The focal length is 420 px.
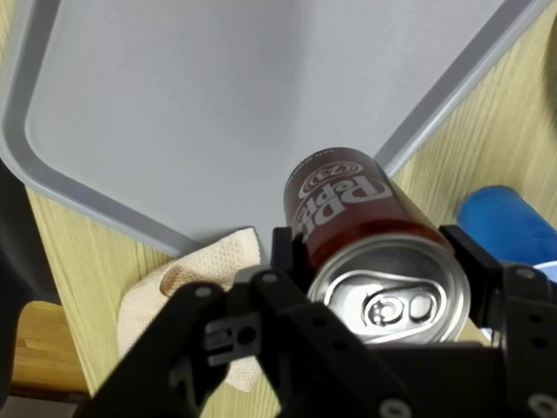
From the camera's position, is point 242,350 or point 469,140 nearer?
point 242,350

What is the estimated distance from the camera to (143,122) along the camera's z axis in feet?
1.181

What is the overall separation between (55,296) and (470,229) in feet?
2.687

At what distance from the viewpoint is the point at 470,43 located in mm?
306

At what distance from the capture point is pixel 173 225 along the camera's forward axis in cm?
41.7

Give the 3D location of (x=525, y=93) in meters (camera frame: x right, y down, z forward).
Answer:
(0.194, -0.091, 0.327)

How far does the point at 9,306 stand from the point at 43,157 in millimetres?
553

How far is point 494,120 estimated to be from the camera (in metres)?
0.341

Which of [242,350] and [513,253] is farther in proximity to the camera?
[513,253]

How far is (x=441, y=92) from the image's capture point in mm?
320

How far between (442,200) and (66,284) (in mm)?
406

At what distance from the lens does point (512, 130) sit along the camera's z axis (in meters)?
0.345

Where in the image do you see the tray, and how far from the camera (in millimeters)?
(164, 104), 349 millimeters

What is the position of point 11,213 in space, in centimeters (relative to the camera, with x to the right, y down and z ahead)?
(-47.9, 0.8, 77.4)

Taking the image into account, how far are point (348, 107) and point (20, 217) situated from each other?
2.277ft

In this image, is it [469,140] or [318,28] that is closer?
[318,28]

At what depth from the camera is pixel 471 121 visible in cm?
34.3

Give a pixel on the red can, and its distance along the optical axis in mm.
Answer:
(346, 211), 145 mm

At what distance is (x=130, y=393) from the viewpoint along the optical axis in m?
0.082
